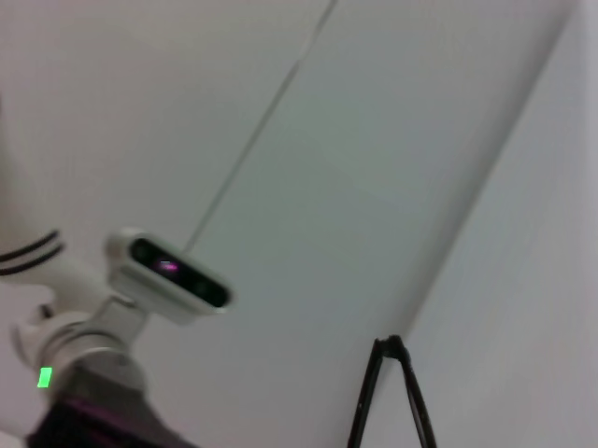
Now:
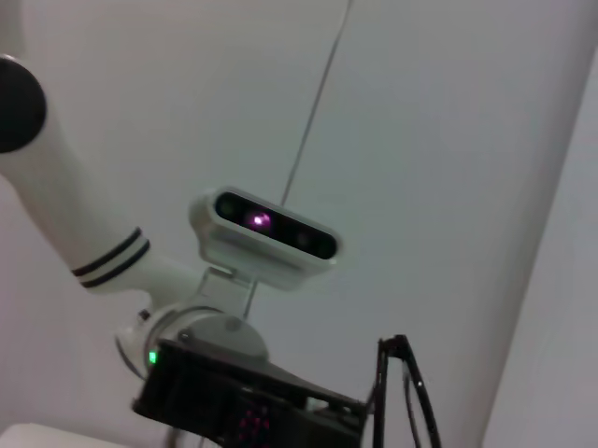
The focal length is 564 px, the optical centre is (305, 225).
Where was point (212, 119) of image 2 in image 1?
[146, 131]
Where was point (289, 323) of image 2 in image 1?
[180, 333]
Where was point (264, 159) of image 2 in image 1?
[188, 177]
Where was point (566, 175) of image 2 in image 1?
[449, 246]
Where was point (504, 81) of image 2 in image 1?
[412, 155]
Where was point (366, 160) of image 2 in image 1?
[282, 197]
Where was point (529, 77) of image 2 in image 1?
[434, 155]
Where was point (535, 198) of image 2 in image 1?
[421, 260]
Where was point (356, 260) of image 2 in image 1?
[255, 286]
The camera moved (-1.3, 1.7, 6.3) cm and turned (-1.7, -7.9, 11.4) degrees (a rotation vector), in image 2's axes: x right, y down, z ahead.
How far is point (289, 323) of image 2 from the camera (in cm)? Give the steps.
Match in image 1: (180, 333)
Lens distortion: small
With the camera's turn undone = (180, 333) rotated by (1.7, 7.9, -11.4) degrees = (281, 328)
Shift in x = 281 - 289 = -8 px, too small to triangulate
Estimated depth ≈ 74.1 cm
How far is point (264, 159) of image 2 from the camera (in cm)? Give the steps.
Match in image 1: (188, 177)
Lens distortion: small
With the camera's turn undone = (188, 177) rotated by (1.7, 7.9, -11.4) degrees = (258, 177)
Shift in y = 177 - 159 = 18 px
Pixels from centre = 177 - 225 = -48 px
Depth = (focal length × move down - pixels from centre × move ahead) / shift = (564 × 1.7 - (-48) × 6.3) / 18 = (958.8 - (-302.4)) / 18 = 1261.2 / 18 = 70.1 cm
